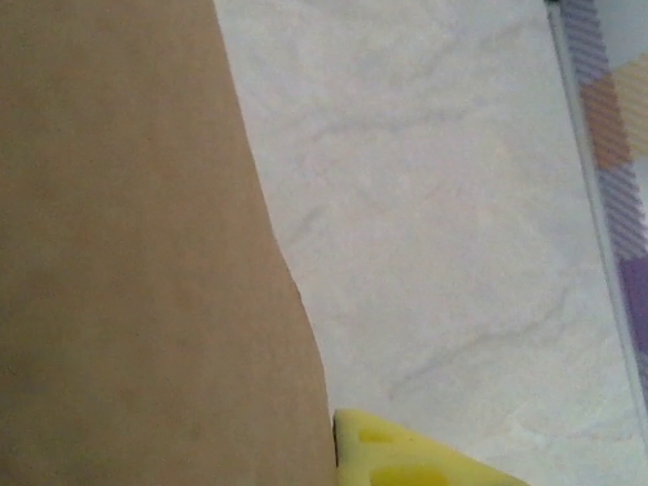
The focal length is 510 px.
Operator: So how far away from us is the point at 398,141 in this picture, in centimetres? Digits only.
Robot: 36
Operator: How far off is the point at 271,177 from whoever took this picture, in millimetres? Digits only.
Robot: 322
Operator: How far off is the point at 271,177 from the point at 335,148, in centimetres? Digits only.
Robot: 5
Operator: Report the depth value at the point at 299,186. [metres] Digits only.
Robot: 0.33
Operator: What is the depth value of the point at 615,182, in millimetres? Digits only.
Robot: 476
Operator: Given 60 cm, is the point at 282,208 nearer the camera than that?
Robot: yes
